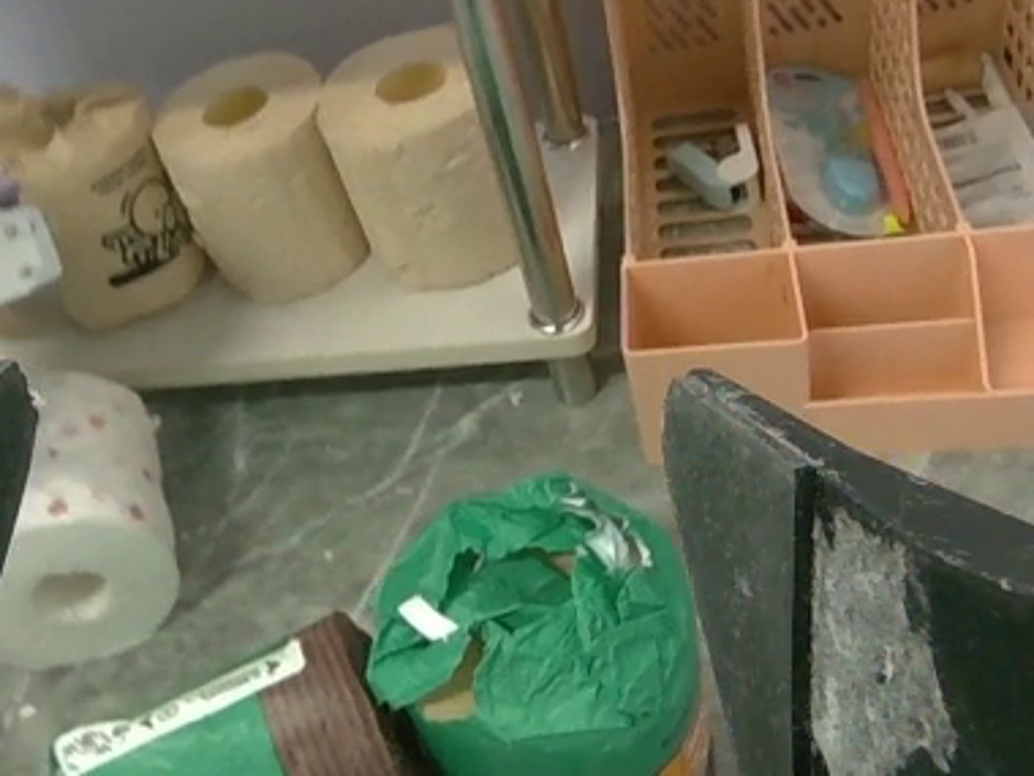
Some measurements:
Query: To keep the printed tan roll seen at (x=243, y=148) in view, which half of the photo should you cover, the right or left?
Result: Right.
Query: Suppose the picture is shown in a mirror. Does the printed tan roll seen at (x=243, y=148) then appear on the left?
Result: No.
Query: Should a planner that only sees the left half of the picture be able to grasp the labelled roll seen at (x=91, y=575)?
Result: Yes.
